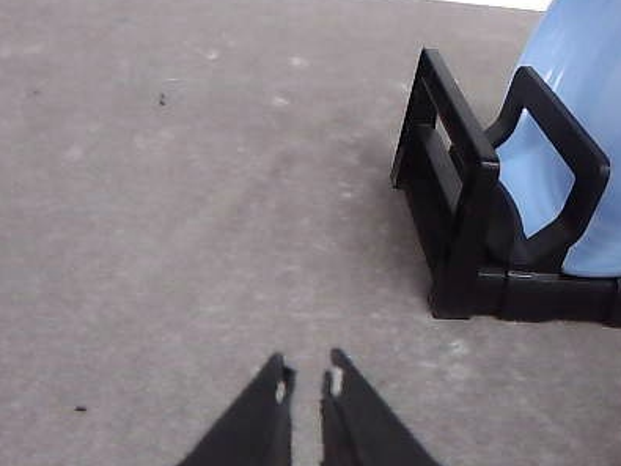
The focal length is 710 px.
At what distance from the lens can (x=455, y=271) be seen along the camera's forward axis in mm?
310

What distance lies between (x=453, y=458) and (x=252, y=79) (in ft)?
1.053

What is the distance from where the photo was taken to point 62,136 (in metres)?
0.404

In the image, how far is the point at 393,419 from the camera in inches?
3.99

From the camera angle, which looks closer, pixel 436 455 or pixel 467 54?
pixel 436 455

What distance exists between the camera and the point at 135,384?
0.265m

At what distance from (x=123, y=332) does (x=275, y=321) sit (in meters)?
0.062

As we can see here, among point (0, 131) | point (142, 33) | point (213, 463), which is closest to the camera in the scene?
point (213, 463)

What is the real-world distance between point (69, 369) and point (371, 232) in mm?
164

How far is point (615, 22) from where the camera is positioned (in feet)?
1.252

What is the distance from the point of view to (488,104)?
52.1 cm

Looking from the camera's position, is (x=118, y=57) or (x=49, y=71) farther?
(x=118, y=57)

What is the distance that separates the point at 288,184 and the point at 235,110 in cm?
9.0

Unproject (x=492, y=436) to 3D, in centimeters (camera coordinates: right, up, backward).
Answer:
(6.8, -7.5, -26.9)

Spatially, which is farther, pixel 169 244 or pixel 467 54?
pixel 467 54

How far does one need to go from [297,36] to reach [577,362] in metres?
0.372

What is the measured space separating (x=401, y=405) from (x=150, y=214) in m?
0.157

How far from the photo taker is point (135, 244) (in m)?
0.333

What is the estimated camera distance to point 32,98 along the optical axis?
435 mm

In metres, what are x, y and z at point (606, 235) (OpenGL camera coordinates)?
(0.133, -0.001, -0.324)

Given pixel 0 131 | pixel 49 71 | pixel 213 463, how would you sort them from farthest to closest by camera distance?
pixel 49 71, pixel 0 131, pixel 213 463

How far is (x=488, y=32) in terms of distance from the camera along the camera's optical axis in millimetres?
654

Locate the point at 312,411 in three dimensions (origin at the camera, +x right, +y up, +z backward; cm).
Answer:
(0.1, -6.6, -26.7)
